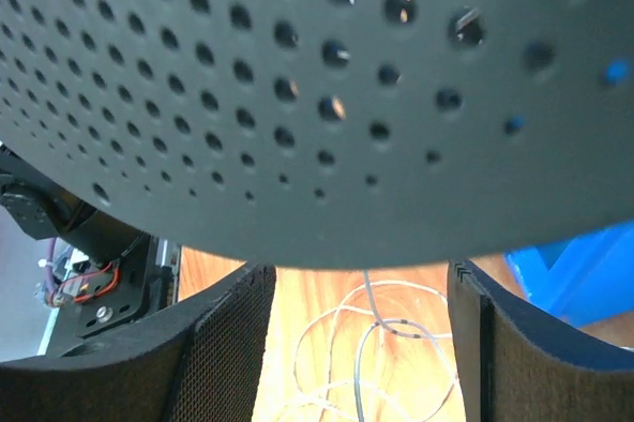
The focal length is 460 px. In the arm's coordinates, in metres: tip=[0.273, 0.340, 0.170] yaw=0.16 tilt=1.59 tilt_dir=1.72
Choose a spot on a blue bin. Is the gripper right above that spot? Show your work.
Blue bin: pixel (616, 271)
Going straight down, the gripper lands at: (460, 416)
Gap right in the picture ≈ 0.092 m
Gap up in the picture ≈ 0.037 m
Picture right, in the arm's axes = (cos(yaw), sin(yaw)) = (cos(0.16), sin(0.16)) = (0.987, 0.159)
Picture up, in the arm's axes = (-sin(yaw), cos(yaw)) = (-0.159, 0.987)
Move = gap right × picture right + gap up × picture up = 0.092 × (0.987, 0.159) + 0.037 × (-0.159, 0.987) = (0.085, 0.051) m
New position = tip + move = (0.273, 0.340) + (0.085, 0.051) = (0.358, 0.391) m
Length of the move = √(0.085² + 0.051²) = 0.099 m
Lined up (within 0.02 m)? 0.099 ≥ 0.02, so no
